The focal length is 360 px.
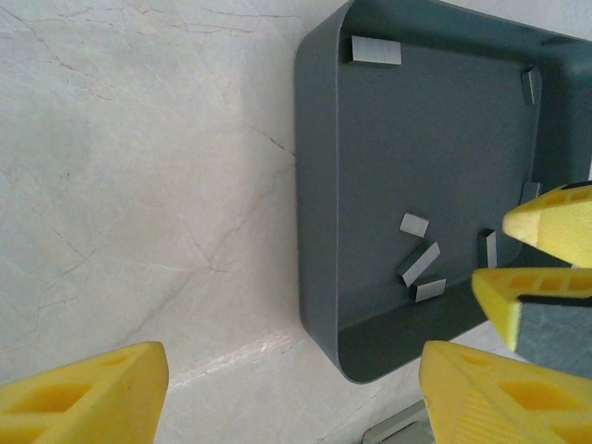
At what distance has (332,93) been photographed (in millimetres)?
146

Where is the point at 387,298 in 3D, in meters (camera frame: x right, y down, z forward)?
(0.065, 0.050, 0.243)

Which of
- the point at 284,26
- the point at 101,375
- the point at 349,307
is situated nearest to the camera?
the point at 101,375

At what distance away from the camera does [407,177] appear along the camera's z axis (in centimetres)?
23.3

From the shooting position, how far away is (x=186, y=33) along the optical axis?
0.485 ft

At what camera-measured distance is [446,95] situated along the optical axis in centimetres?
23.9

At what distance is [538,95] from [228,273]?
301mm

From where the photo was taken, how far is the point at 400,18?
0.578 ft

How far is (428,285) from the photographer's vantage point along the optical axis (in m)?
0.256

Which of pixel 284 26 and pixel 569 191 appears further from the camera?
pixel 569 191

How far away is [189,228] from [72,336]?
0.063m

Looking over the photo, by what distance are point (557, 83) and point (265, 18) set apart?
0.274 metres

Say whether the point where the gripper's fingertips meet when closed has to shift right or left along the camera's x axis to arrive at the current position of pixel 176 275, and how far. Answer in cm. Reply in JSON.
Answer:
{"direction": "left", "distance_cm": 5.3}

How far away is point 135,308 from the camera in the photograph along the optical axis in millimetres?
157

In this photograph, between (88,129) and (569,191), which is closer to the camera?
(88,129)

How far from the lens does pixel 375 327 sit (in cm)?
22.7

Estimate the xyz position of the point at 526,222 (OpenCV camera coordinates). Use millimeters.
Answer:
(144, 0, 220)

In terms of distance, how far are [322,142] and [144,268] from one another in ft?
0.309

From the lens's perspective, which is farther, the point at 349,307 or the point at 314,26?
the point at 349,307

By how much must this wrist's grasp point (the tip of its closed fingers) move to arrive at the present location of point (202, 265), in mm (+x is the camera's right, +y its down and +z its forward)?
(-42, -16, 77)

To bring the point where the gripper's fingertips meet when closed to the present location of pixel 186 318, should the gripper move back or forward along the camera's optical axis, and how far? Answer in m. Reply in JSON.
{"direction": "forward", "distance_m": 0.078}

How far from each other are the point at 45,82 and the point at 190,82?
0.052 meters

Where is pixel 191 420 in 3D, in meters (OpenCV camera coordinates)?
(-0.050, 0.100, 0.182)

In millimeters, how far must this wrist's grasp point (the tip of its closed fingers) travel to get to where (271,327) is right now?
109

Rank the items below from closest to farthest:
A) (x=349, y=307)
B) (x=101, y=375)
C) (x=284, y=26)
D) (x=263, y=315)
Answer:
(x=101, y=375), (x=284, y=26), (x=263, y=315), (x=349, y=307)

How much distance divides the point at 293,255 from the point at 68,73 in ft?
0.421

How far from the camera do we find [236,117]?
0.544 ft
